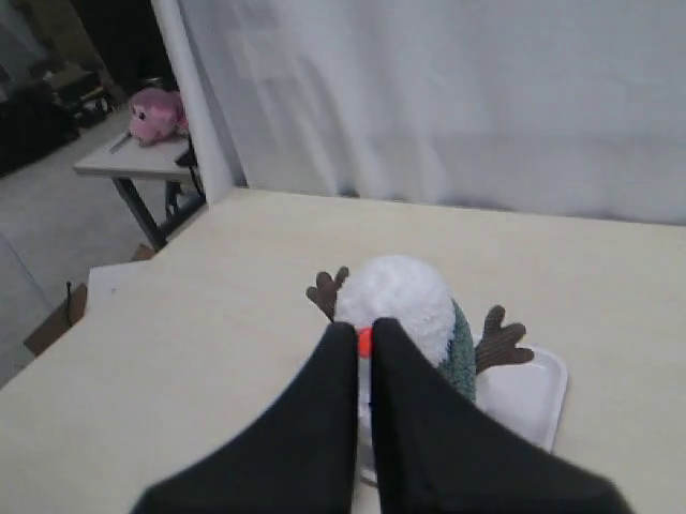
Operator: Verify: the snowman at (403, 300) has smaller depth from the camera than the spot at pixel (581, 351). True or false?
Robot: true
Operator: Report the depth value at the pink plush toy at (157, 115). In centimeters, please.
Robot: around 125.4 cm
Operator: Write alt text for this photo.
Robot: A dark gripper reaches over a fuzzy white plush with brown twig-like arms on a pale table.
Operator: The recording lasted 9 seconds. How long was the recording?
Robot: The recording lasted 9 seconds.
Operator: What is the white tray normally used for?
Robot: It is normally used for holding or carrying things.
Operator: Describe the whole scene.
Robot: A fuzzy white plush figure with brown arms and a dark green knitted part rests at a white tray on a pale tabletop, with a dark gripper in front of it. A white curtain hangs behind the table. To the left, a pink soft toy sits on a smaller table in the background.
